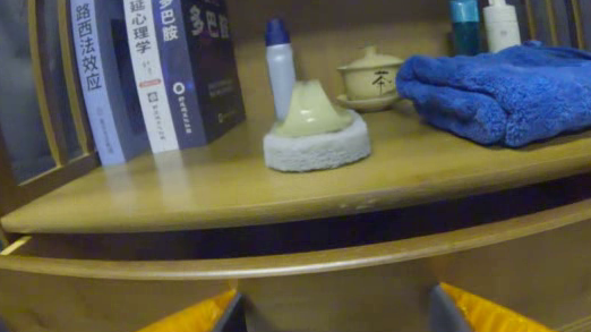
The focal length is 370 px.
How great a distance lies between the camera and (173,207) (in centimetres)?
21.0

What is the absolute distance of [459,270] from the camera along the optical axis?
13.7 cm

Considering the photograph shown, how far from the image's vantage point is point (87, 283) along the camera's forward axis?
0.158 m

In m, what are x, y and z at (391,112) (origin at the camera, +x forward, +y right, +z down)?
(0.387, 0.103, -0.066)

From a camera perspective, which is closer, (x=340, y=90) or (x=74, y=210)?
(x=74, y=210)

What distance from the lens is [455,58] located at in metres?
0.309

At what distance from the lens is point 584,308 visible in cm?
13.6

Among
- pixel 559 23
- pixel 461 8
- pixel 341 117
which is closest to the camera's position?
pixel 341 117

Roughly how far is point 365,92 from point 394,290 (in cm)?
30.6

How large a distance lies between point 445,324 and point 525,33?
439mm

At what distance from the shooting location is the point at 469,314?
0.371 feet

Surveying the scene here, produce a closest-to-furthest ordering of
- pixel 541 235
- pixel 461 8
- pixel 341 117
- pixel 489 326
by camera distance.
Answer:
pixel 489 326
pixel 541 235
pixel 341 117
pixel 461 8

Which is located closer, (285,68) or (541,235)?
(541,235)

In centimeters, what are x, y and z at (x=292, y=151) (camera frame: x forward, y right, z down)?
(23.5, -0.2, -1.1)

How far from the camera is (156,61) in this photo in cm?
36.4

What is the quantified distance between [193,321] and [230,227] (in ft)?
0.280

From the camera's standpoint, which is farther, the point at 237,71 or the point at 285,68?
the point at 237,71

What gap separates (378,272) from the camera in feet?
0.459

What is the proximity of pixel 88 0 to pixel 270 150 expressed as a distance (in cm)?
29.2

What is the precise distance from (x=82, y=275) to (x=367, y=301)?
0.456 feet

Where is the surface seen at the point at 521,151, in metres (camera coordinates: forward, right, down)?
(0.196, 0.137, -0.010)

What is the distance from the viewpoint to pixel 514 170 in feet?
0.576

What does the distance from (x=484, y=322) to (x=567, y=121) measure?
161mm
